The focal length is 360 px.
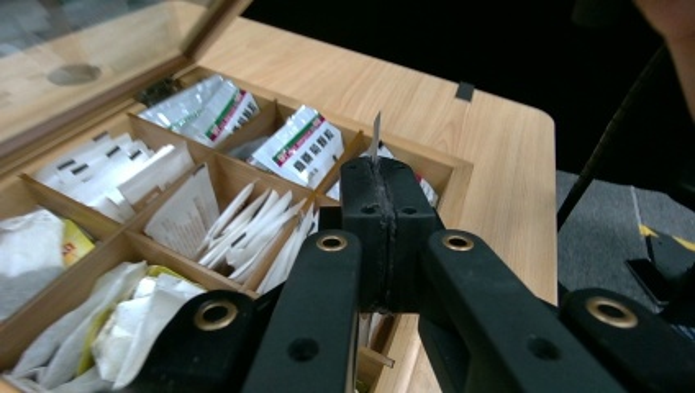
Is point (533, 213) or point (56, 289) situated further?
point (533, 213)

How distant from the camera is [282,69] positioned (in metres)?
0.453

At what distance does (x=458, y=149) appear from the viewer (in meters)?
0.378

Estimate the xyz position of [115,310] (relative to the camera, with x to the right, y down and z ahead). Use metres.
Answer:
(-0.097, 0.049, 0.149)

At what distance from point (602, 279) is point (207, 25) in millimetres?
1400

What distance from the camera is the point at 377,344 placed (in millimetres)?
166

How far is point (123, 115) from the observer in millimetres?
230

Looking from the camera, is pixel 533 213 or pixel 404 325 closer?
pixel 404 325

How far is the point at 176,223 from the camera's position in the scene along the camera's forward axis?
0.641 feet

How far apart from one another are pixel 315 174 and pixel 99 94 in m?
0.138

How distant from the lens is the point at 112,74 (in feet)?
0.693

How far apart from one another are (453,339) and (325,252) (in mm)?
32

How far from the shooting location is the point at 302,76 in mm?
446

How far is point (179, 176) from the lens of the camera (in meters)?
0.216

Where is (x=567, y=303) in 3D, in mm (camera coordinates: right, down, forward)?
(38, 19, 61)

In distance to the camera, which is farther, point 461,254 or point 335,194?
point 335,194

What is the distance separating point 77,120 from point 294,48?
0.346 m

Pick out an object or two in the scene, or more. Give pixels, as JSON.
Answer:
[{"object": "thin white tea bag packet", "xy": [376, 136]}]
